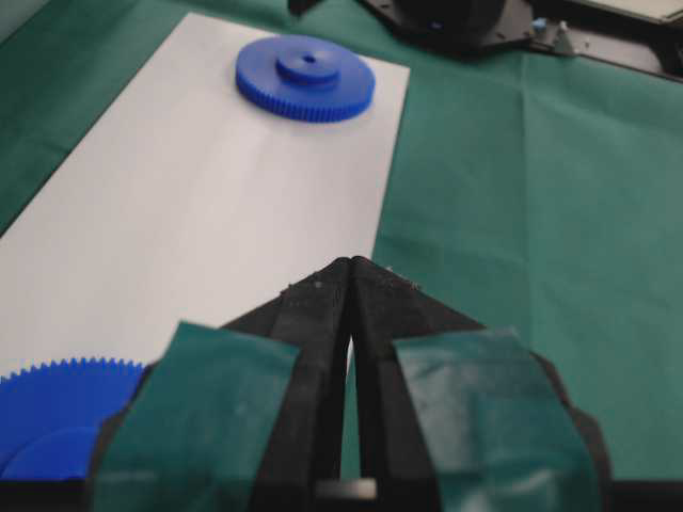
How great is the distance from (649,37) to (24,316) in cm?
80.3

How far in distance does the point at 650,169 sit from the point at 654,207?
0.060m

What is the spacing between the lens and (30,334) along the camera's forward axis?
353 millimetres

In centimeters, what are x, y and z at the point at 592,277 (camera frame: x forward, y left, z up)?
(47.2, -18.2, -1.9)

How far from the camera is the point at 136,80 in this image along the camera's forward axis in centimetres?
55.2

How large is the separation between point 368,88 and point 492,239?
0.187 metres

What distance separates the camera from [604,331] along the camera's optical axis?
0.435 m

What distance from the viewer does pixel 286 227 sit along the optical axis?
1.478 ft

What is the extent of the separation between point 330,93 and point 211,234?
195mm

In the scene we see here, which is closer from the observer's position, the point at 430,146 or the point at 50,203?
the point at 50,203

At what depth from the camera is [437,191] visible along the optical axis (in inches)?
20.20

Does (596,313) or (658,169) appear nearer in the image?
(596,313)

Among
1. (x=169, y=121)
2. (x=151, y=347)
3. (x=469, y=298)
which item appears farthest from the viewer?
(x=169, y=121)

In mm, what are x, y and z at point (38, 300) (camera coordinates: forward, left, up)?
(370, 159, -27)

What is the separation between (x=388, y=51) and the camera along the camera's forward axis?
0.673 meters

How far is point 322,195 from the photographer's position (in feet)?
1.587

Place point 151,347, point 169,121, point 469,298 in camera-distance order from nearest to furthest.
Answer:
point 151,347 < point 469,298 < point 169,121

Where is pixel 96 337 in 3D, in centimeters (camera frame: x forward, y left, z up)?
(35.9, 12.4, -4.6)

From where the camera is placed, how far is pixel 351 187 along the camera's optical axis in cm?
49.7

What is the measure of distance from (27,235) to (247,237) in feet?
0.431

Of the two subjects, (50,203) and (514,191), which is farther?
(514,191)

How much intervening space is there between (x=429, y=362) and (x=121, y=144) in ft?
1.446

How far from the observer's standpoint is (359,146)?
538 mm
